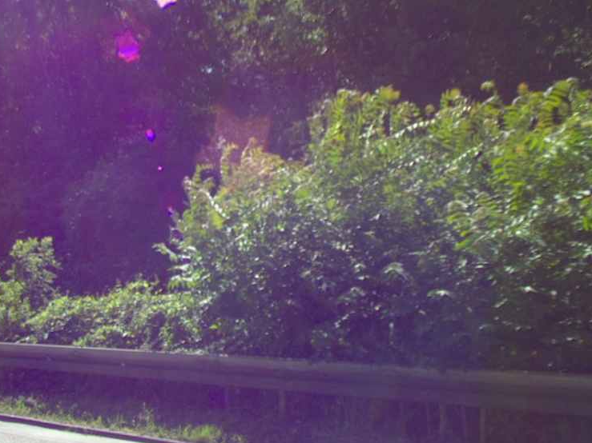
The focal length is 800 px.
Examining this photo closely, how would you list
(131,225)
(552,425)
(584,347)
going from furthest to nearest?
(131,225) → (552,425) → (584,347)

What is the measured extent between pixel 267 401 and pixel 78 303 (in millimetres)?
3212

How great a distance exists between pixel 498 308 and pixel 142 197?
25308 millimetres

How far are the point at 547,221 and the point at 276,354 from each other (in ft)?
8.84

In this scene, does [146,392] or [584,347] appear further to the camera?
[146,392]

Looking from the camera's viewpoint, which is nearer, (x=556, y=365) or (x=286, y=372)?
(x=556, y=365)

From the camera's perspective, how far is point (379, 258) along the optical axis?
6843 mm

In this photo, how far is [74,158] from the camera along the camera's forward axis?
1368 inches

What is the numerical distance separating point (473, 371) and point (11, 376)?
633 cm

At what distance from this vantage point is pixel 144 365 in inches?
338

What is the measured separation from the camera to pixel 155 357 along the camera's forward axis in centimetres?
839

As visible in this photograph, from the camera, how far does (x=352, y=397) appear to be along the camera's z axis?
24.1 feet

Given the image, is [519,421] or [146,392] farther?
[146,392]

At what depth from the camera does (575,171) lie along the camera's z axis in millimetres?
8047

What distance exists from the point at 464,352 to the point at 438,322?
565mm

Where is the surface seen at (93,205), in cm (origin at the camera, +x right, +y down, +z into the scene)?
(-818, -68, 3157)

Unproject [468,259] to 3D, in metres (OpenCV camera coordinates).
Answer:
(1.32, 0.30, 6.47)

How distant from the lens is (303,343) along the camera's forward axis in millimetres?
7499

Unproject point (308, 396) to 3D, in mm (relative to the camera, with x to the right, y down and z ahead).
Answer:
(111, 1627, 7611)

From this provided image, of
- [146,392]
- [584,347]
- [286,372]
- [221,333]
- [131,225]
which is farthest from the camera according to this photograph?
[131,225]

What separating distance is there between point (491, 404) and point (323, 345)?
185 centimetres

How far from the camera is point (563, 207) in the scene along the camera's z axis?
20.1 ft

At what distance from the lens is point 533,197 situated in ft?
22.9
